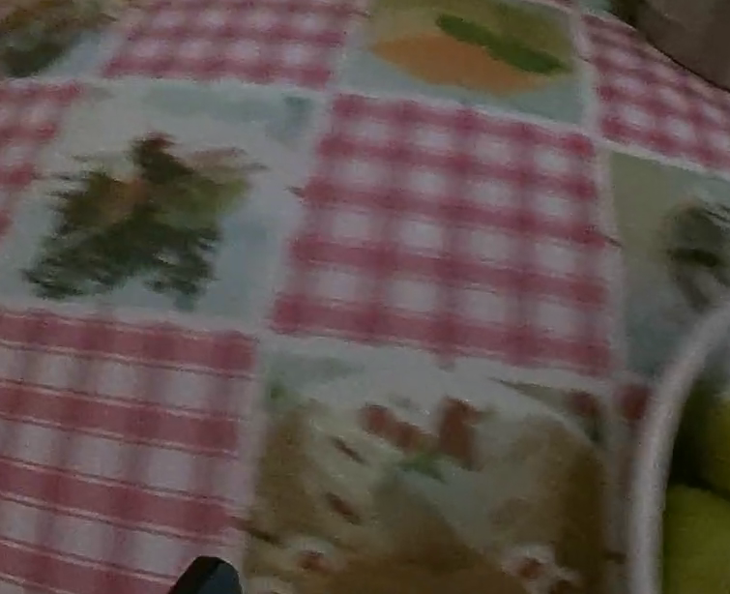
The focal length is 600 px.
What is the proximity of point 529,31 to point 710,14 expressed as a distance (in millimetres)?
107

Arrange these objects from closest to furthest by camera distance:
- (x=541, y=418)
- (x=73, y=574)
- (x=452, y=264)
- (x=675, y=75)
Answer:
(x=73, y=574)
(x=541, y=418)
(x=452, y=264)
(x=675, y=75)

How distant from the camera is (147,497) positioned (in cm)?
16.9

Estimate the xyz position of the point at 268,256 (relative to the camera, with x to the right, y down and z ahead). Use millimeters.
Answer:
(-35, -15, 213)

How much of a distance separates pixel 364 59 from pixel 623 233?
0.477 feet

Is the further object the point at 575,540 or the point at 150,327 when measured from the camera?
the point at 150,327

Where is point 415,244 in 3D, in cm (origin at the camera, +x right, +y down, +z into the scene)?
(1.8, -1.9, 21.9)

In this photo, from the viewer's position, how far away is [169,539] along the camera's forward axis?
0.532 feet

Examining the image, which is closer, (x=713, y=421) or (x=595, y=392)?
(x=713, y=421)

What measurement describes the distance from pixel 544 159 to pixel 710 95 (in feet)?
0.45

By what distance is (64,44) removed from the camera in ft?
0.92

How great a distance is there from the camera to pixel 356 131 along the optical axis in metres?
0.25

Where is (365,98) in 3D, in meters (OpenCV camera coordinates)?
(-0.003, -0.089, 0.258)

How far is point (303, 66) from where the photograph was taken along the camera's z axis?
26.7 cm

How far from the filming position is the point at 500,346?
0.20 m

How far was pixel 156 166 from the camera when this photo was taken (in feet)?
0.77

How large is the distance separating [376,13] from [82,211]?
0.580 feet

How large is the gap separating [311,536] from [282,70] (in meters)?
0.20

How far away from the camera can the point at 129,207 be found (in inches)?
8.83

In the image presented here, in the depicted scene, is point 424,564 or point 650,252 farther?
point 650,252

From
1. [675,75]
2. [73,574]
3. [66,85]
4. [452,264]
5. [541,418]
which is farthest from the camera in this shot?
[675,75]

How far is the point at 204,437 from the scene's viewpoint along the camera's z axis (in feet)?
0.59

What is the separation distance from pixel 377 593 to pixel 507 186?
0.16m
